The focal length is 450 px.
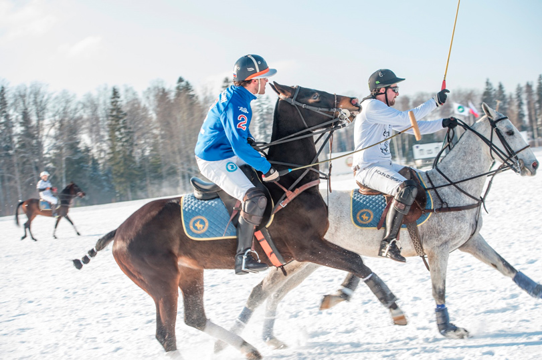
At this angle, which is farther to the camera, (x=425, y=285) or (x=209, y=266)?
(x=425, y=285)

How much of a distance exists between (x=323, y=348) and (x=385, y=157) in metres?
2.12

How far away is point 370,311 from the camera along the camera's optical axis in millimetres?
5297

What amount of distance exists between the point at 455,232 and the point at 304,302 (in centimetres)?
228

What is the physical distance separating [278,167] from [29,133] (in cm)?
4317

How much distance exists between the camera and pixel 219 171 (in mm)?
4195

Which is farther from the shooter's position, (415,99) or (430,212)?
(415,99)

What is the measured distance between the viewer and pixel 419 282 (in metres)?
6.15

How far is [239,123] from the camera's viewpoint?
154 inches

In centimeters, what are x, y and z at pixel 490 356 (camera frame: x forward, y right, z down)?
(364, 176, 142)

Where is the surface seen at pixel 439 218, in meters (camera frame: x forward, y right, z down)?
(4.68, 1.74, 0.39)

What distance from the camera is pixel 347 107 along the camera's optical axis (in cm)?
427

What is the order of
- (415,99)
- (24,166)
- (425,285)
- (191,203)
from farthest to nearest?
(415,99), (24,166), (425,285), (191,203)

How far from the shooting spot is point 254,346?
16.1 ft

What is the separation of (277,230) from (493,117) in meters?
2.65

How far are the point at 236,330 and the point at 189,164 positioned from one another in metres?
37.8

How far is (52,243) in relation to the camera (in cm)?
1415

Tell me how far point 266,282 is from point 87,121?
47.5 meters

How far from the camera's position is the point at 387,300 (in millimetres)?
4043

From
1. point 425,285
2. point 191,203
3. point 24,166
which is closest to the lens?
point 191,203

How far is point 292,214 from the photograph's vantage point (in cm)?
419

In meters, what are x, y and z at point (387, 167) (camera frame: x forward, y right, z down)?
(4.91, 1.26, -0.14)
